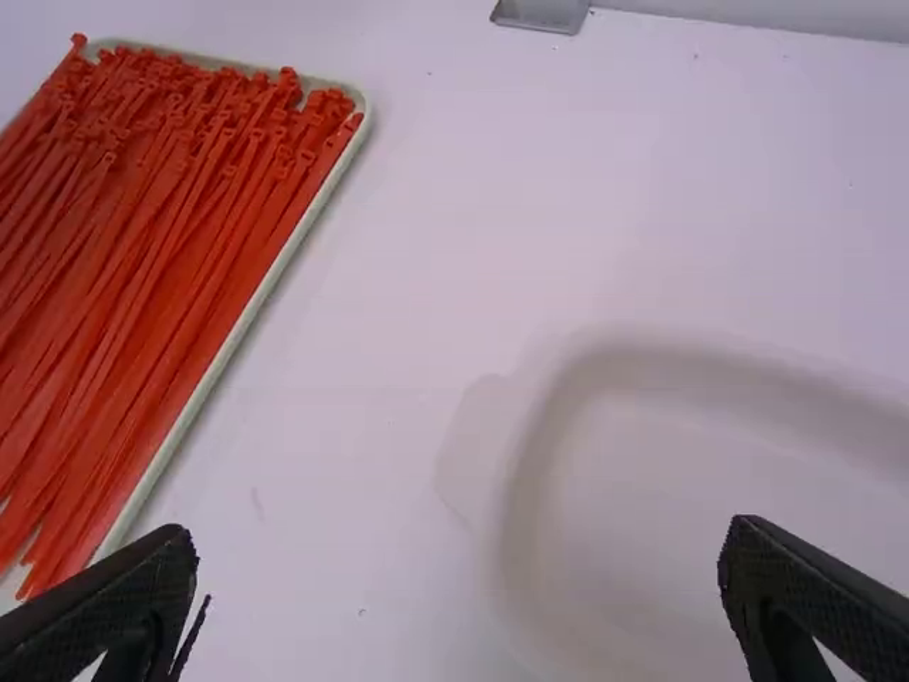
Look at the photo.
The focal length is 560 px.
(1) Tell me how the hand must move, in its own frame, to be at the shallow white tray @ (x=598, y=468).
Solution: 62 millimetres right / 83 millimetres down / 129 millimetres forward.
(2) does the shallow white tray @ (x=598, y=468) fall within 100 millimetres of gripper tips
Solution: No.
